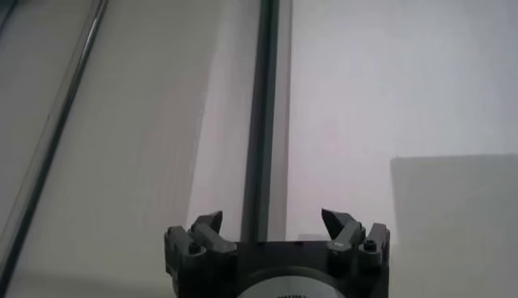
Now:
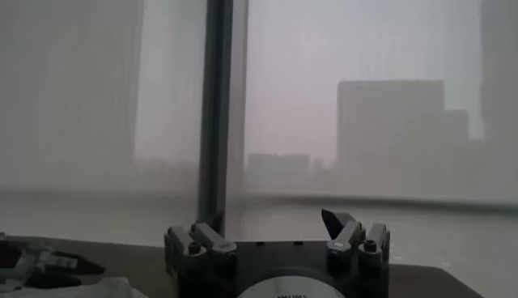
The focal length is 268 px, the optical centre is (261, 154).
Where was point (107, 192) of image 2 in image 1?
[146, 287]
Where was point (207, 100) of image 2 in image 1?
[248, 196]
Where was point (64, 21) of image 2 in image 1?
[134, 129]
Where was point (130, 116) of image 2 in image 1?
[176, 210]
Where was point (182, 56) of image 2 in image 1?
[227, 154]
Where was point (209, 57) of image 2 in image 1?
[251, 155]
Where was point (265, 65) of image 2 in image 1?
[304, 162]
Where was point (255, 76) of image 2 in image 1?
[294, 172]
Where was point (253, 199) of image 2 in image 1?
out of view
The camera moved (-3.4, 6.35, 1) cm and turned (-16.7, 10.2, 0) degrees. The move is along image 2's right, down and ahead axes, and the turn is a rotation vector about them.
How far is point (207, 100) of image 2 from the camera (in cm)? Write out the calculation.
Same point in image 1: (248, 196)
Lens distortion: small
With the camera's turn undone = (248, 196) rotated by (16.7, -10.2, 0) degrees = (199, 117)
Parallax in y = 117 - 100 = 17 px
Pixels from centre = 117 - 154 = -37 px
Depth = (focal length · move down - pixels from centre · move ahead) / parallax = (268 · 6.35 - (-37) · 1) / 17 = (1701.8 - (-37)) / 17 = 1738.8 / 17 = 102.3 cm
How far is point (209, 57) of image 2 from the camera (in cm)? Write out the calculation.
Same point in image 1: (251, 155)
Lens distortion: small
With the camera's turn undone = (251, 155) rotated by (16.7, -10.2, 0) degrees = (201, 74)
Parallax in y = 74 - 57 = 17 px
Pixels from centre = 74 - 154 = -80 px
Depth = (focal length · move down - pixels from centre · move ahead) / parallax = (268 · 6.35 - (-80) · 1) / 17 = (1701.8 - (-80)) / 17 = 1781.8 / 17 = 104.8 cm
